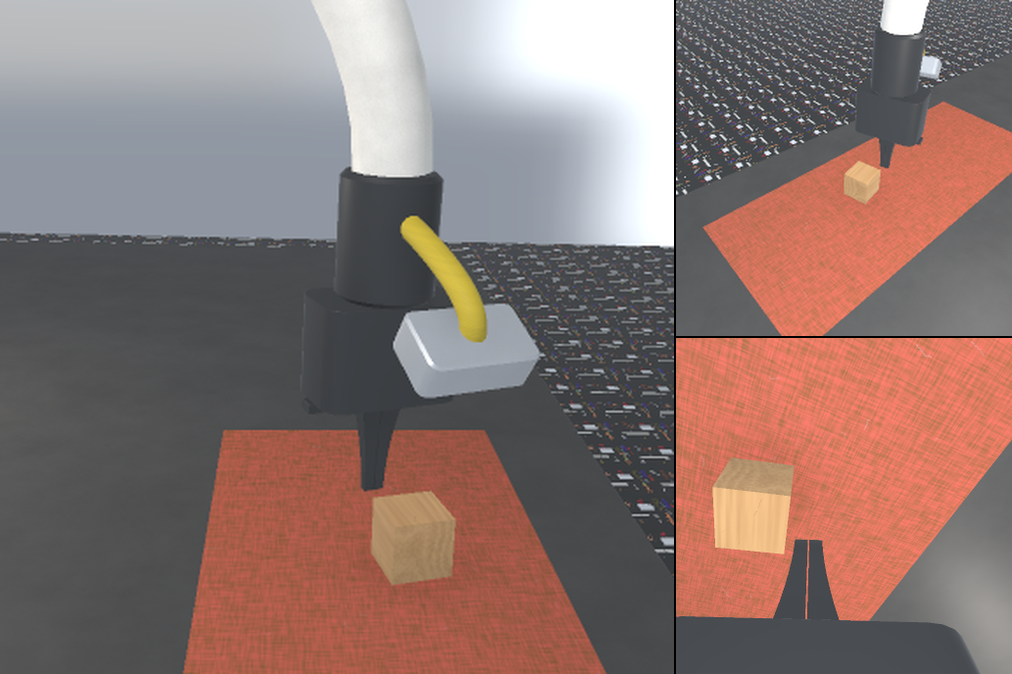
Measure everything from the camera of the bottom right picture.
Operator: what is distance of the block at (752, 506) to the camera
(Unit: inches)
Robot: 5.9 in
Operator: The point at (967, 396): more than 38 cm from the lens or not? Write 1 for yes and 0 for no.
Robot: 0
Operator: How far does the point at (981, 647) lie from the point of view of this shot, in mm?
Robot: 317 mm
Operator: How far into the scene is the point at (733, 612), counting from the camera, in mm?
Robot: 253 mm
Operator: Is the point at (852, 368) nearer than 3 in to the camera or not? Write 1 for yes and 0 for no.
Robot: 0
